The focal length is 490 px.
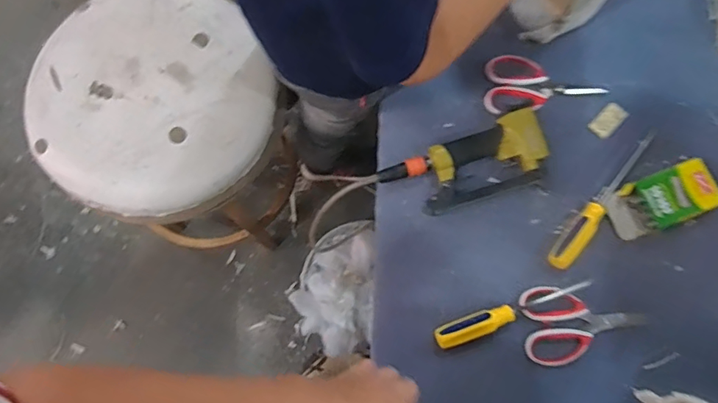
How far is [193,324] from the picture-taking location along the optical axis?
1.526m

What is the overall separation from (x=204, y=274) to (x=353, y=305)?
0.632 m

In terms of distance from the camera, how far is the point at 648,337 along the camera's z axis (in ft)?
2.353

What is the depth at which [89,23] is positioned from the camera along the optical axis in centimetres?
92.9

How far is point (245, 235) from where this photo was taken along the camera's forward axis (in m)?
1.271

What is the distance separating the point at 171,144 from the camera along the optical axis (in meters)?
0.855

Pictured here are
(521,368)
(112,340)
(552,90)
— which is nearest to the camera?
(521,368)

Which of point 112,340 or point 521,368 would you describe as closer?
point 521,368

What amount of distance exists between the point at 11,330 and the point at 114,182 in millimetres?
1020

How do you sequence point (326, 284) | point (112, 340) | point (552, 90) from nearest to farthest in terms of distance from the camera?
point (552, 90)
point (326, 284)
point (112, 340)

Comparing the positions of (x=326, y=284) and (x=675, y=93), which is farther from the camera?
(x=326, y=284)

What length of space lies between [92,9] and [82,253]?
91.8 cm

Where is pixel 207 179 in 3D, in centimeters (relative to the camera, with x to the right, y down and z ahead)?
(-26.4, -3.9, 85.6)

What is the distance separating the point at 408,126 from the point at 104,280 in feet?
4.000

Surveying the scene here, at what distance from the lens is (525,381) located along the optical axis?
71.2 centimetres

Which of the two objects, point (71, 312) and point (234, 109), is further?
point (71, 312)

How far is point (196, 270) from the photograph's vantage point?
1553 mm

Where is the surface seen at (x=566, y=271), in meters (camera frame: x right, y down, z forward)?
(0.313, 0.106, 0.741)

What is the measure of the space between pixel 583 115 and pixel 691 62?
0.239 metres

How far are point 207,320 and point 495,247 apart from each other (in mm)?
1074

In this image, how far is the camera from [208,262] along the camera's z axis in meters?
1.557

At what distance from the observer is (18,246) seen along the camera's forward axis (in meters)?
1.602

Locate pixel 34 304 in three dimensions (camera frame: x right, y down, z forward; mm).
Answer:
(-1014, 321, 1539)
